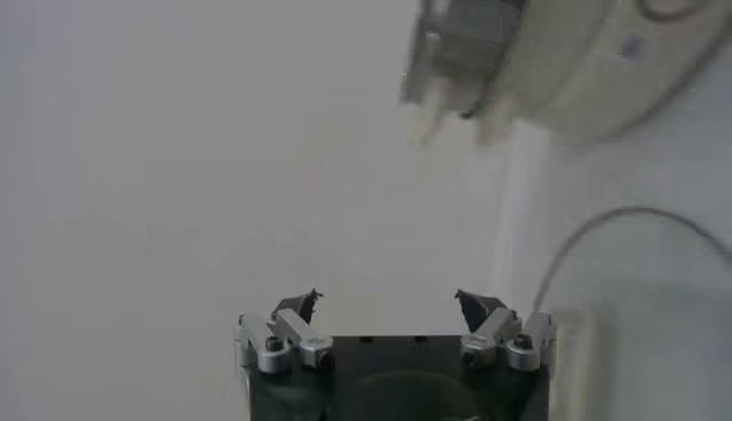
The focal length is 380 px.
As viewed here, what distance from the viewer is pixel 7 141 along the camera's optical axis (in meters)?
0.586

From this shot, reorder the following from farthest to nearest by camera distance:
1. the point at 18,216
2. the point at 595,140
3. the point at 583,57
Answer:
1. the point at 18,216
2. the point at 595,140
3. the point at 583,57

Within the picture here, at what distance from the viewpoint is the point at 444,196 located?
2.270ft

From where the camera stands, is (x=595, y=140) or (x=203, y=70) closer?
(x=595, y=140)

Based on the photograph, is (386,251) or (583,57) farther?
(386,251)

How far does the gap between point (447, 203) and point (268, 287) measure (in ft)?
1.155

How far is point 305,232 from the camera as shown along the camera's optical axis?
65.8 cm

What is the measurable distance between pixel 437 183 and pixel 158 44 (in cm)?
53.6

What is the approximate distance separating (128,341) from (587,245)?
0.672 m

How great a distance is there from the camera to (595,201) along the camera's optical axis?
0.344 meters

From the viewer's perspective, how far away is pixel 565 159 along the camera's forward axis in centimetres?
40.0

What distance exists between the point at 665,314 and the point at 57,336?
30.83 inches

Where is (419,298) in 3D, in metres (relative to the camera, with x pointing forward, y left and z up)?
(0.677, -0.095, -0.146)

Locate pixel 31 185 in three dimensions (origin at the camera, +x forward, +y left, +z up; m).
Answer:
(0.593, 0.531, 0.049)

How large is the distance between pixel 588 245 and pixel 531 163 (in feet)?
0.533

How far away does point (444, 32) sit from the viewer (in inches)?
11.21

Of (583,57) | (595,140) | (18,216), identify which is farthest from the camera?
(18,216)

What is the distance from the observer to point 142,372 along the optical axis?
2.014 feet

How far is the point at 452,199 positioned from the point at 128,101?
578 mm

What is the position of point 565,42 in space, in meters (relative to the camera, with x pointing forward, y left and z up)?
(0.296, -0.158, 0.137)

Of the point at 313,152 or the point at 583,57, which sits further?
the point at 313,152

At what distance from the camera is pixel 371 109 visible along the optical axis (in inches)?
26.97

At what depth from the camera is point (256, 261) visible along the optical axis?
64.4cm
